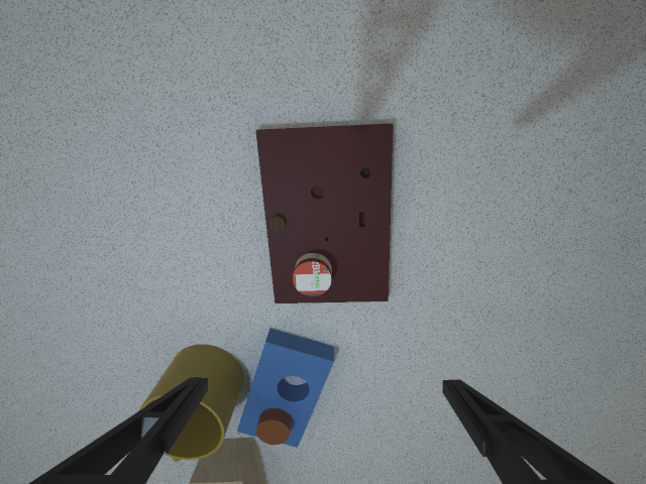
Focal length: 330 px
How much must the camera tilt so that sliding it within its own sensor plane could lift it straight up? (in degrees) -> 69 degrees
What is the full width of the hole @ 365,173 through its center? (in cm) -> 1.0 cm
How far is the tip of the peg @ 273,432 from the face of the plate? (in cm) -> 1.7 cm
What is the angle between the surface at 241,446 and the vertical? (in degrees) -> 0 degrees
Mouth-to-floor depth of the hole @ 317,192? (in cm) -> 0.6 cm
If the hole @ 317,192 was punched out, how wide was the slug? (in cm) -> 1.3 cm
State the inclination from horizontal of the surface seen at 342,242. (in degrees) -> 0 degrees
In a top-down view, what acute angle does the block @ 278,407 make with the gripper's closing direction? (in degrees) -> 72 degrees
